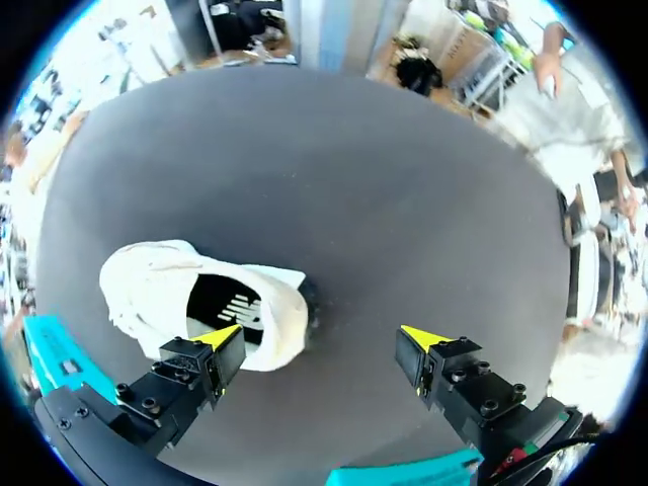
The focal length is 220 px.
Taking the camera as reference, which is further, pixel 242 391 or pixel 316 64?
pixel 316 64

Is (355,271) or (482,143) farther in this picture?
(482,143)

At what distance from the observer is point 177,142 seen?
0.249m

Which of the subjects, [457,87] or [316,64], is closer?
[316,64]

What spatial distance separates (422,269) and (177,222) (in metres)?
0.323

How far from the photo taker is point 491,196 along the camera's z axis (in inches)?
10.64

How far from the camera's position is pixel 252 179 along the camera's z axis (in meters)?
0.248

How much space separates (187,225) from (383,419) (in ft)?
1.218

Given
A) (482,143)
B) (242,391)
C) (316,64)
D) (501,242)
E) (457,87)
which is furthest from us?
(457,87)

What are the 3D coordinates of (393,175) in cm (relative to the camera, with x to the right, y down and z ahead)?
(9.4, -9.5, 26.0)

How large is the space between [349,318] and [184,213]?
0.810ft

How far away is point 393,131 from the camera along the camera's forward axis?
10.63 inches

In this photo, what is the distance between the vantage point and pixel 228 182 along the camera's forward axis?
0.246 m

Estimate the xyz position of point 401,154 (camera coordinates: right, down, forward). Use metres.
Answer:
(0.111, -0.131, 0.265)

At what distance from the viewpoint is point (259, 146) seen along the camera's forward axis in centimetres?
25.4

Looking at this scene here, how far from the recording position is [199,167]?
0.807ft

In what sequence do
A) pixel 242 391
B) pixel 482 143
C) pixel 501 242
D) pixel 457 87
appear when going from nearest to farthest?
pixel 242 391, pixel 501 242, pixel 482 143, pixel 457 87

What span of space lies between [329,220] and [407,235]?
9.9 centimetres

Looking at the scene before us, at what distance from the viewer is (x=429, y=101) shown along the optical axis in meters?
0.287

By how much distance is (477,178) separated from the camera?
10.72 inches

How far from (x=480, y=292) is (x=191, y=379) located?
0.340 meters

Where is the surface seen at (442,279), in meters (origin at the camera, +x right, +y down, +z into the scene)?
(0.158, 0.042, 0.247)

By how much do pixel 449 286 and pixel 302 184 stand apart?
0.231 m
